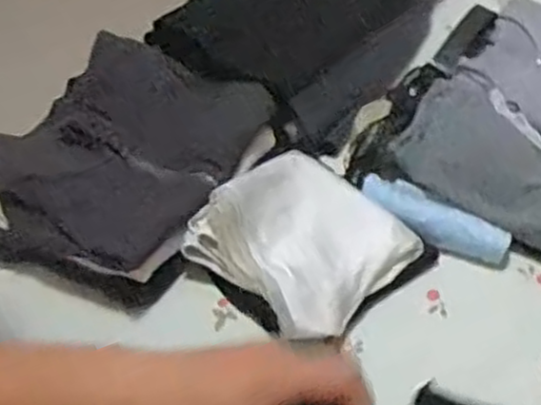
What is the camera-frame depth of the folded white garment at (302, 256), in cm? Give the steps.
Edge pixels: (221, 184), (363, 300)
Physical span across the view ≈ 17.4 cm
Apparent span = sqrt((363 - 221)^2 + (300 - 184)^2) = 183 px
Focal length ≈ 750 px
Depth = focal length * physical span / apparent span = 750 * 17.4 / 183 = 71.3 cm
